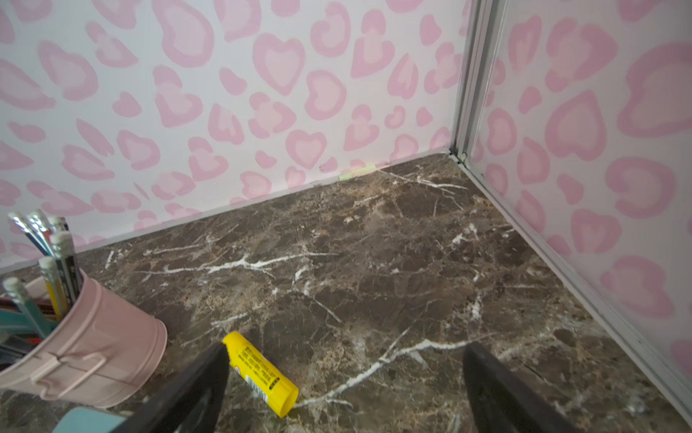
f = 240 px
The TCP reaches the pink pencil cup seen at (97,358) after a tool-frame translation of 230 mm left, 122 mm down and 82 mm forward.
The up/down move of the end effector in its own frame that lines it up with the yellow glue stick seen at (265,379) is 147 mm down.
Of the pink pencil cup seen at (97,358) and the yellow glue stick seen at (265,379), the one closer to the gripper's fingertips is the yellow glue stick.
